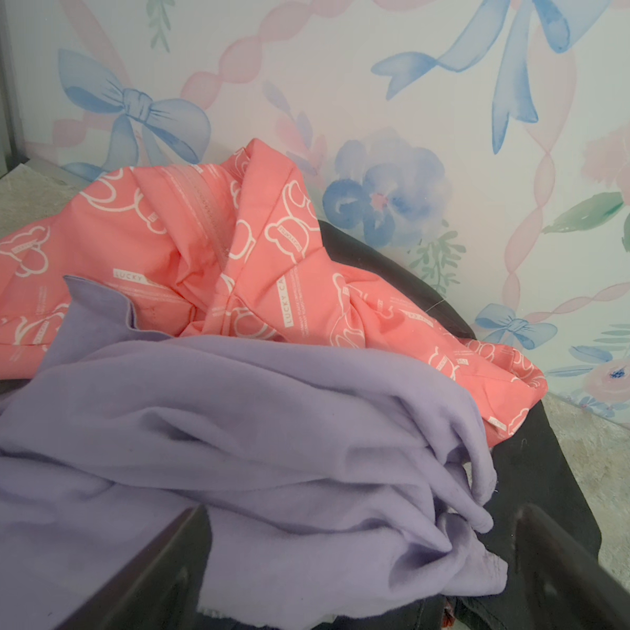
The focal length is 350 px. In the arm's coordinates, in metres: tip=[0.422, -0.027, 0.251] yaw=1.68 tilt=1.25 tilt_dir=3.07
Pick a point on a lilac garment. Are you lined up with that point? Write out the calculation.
Lilac garment: at (248, 436)
Going straight down, the gripper lands at: (239, 593)
Gap right in the picture ≈ -0.019 m (measured in the arm's xy plane; from this camera angle, the point appears right of the landing spot)
Gap up in the picture ≈ 0.052 m
Picture right, in the arm's axes = (cos(yaw), sin(yaw)) = (cos(1.68), sin(1.68)) = (-0.109, 0.994)
Picture up, in the arm's axes = (-sin(yaw), cos(yaw)) = (-0.994, -0.109)
Move = gap right * picture right + gap up * picture up = -0.019 * (-0.109, 0.994) + 0.052 * (-0.994, -0.109) = (-0.050, -0.025) m
New position = tip + move = (0.422, -0.027) + (-0.050, -0.025) = (0.372, -0.052) m
Distance to move = sqrt((-0.050)^2 + (-0.025)^2) = 0.056 m
Lined up (within 0.02 m)? 0.056 >= 0.02, so no
